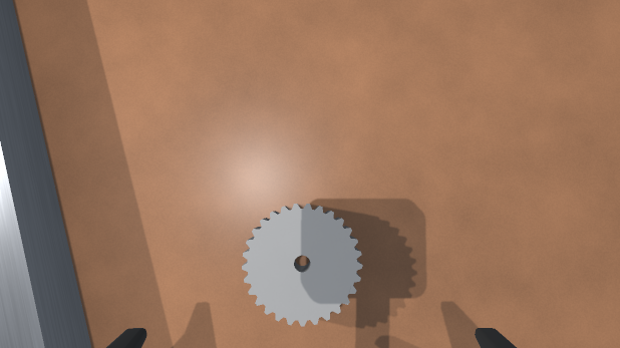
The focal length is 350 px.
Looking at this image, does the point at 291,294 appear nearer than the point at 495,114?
Yes

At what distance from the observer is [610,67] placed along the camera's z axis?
180 millimetres

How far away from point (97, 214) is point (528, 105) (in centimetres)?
22.0

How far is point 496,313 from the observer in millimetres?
167

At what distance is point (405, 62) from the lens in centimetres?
17.8

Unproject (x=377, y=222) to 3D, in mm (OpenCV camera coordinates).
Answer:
(33, 23, 170)

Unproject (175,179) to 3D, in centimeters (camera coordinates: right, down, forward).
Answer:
(-6.6, 0.2, 17.1)

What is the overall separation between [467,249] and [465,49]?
10.1cm

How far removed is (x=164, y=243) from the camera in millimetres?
168

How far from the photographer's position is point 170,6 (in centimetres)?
17.9

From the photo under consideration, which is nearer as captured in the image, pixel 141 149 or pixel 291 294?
pixel 291 294

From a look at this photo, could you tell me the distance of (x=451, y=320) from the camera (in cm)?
16.7

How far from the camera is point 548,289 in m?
0.17

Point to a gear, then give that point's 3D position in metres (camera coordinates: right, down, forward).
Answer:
[302,283], at (-0.003, 0.047, 0.151)

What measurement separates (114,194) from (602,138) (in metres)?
0.24

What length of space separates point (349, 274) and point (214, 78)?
0.378 feet

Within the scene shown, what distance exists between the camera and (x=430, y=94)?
0.18 meters
